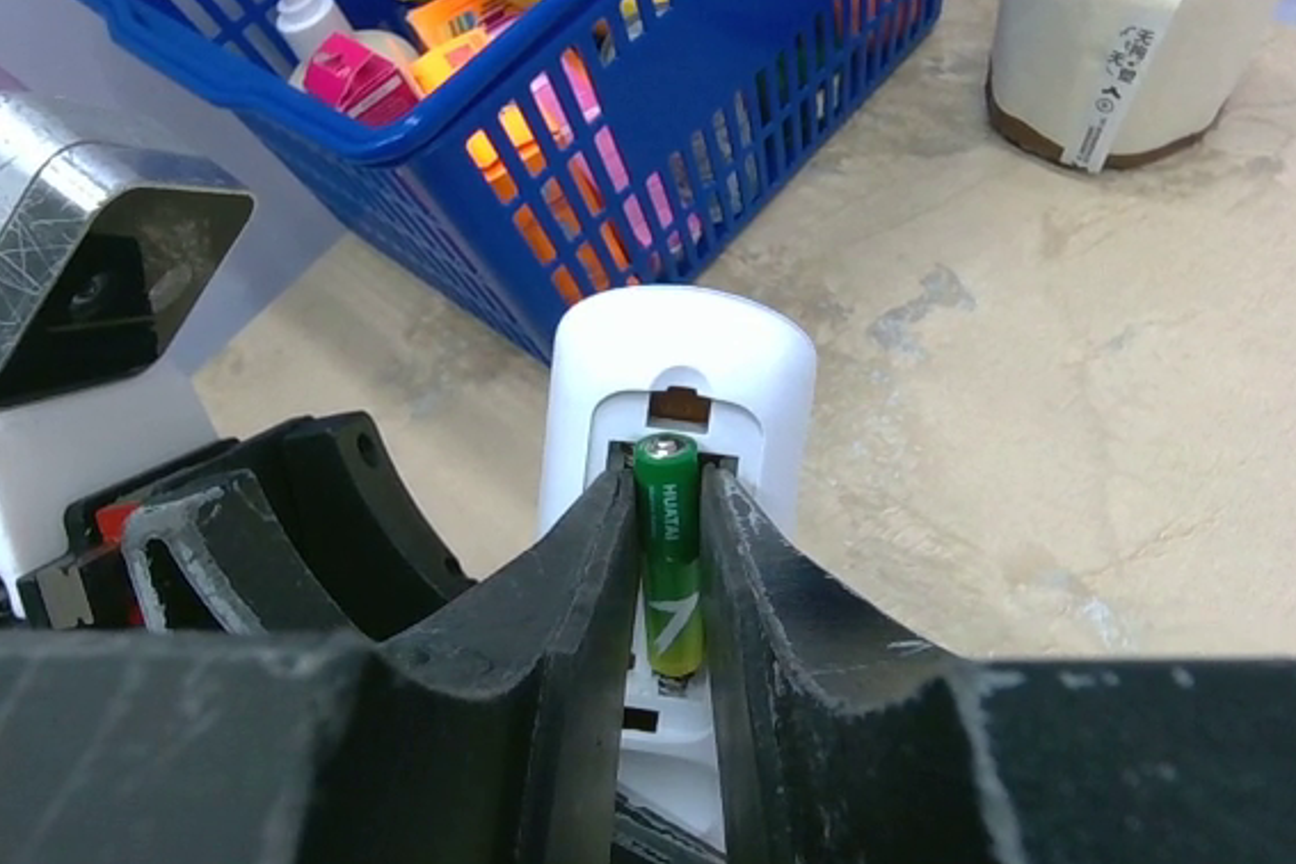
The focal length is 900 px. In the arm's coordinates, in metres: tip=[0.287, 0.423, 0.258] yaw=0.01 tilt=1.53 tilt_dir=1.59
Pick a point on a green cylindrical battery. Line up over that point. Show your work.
Green cylindrical battery: pixel (668, 586)
Spot straight below the gripper: (660, 490)
Gap right in the picture ≈ -0.001 m
Gap up in the picture ≈ -0.013 m
Picture right, in the arm's axes = (cos(yaw), sin(yaw)) = (cos(0.01), sin(0.01)) = (1.000, 0.010)
Picture up, in the arm's axes = (-sin(yaw), cos(yaw)) = (-0.010, 1.000)
Move = gap right × picture right + gap up × picture up = -0.001 × (1.000, 0.010) + (-0.013) × (-0.010, 1.000) = (-0.001, -0.013) m
Goal = tip + move = (0.287, 0.423) + (-0.001, -0.013) = (0.286, 0.410) m
Length of the move = √((-0.001)² + (-0.013)²) = 0.013 m
Lined up already (within 0.02 m)? 0.013 < 0.02, so yes
